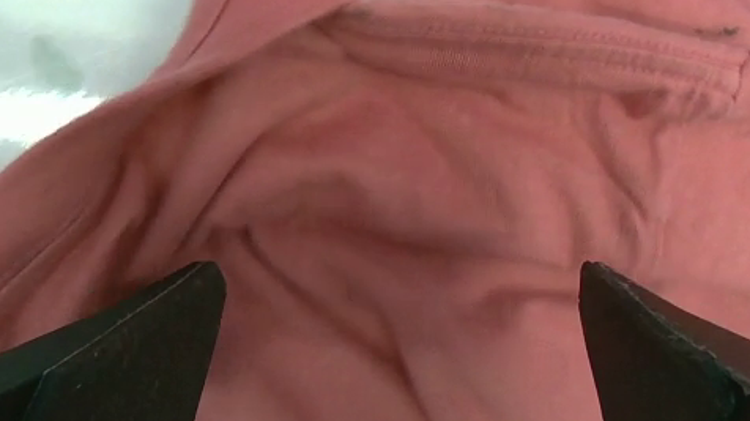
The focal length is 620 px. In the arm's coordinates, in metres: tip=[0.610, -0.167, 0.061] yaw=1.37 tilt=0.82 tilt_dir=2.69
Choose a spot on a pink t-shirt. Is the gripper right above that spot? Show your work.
Pink t-shirt: at (672, 100)
Spot straight below the gripper: (378, 254)
Offset right in the image ~ 0.081 m
Offset up in the image ~ 0.044 m
Image right, in the arm's axes = (cos(yaw), sin(yaw)) = (cos(1.37), sin(1.37)) = (0.199, 0.980)
Image up, in the arm's axes = (-sin(yaw), cos(yaw)) = (-0.980, 0.199)
Move = offset right * image right + offset up * image up = 0.081 * (0.199, 0.980) + 0.044 * (-0.980, 0.199) = (-0.027, 0.088) m
Target = tip + move = (0.610, -0.167) + (-0.027, 0.088) = (0.583, -0.079) m
Distance to move = sqrt((-0.027)**2 + 0.088**2) = 0.092 m
Lined up (within 0.02 m)? 0.092 >= 0.02, so no
